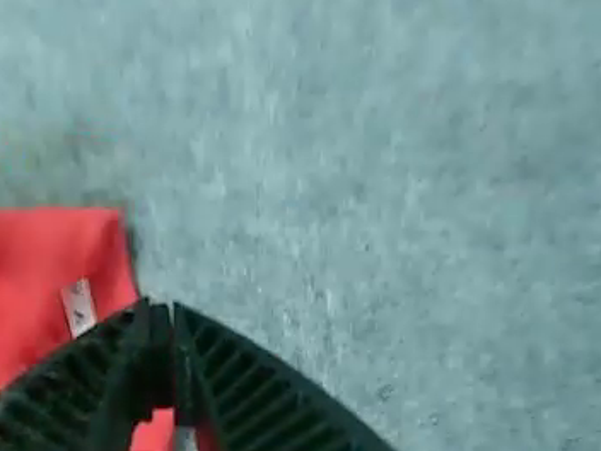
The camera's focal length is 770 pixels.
**In the actual world, point (81, 433) is how far from point (296, 190) in centimeters?**
20.8 cm.

**In the actual world, point (420, 306) is how far from point (593, 58) in centimeters?**
11.6 cm.

**In the actual world, point (559, 93) is how far from point (45, 412) in centimeters?**
25.8 cm.

**I want to know how far point (420, 306) is from the camera. Use centimeters.**
30.0 cm.

**Give the depth of point (593, 58) relative to the camera. Use centimeters.**
31.0 cm.

**Which is the more faraway one, point (81, 433) or point (296, 190)?**
Point (296, 190).

